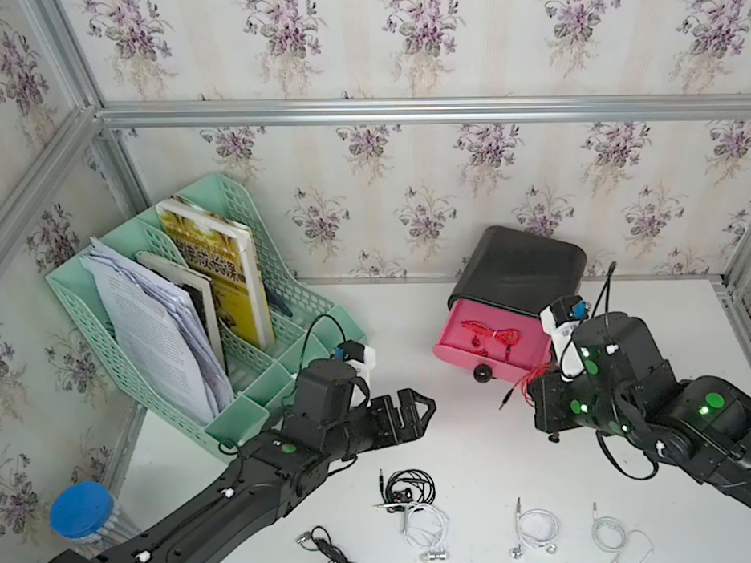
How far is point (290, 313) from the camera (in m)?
1.17
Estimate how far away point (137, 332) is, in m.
0.94
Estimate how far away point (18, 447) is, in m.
0.81
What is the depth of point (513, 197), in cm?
112.8
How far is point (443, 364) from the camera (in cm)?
96.4
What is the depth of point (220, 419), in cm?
92.4
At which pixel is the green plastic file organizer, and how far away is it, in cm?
(305, 338), 102.7 cm
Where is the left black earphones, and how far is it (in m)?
(318, 538), 0.879 m
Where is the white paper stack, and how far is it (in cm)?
(153, 317), 84.8 cm
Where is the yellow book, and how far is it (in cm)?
(222, 249), 93.3 cm
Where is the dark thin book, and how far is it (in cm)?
(196, 285), 93.1 cm
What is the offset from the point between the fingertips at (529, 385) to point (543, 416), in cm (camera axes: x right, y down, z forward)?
-0.3, 2.5, -10.9
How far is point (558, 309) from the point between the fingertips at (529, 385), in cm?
13.6
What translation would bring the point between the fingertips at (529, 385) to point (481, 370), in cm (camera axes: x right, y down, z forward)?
-5.0, -1.0, 16.6
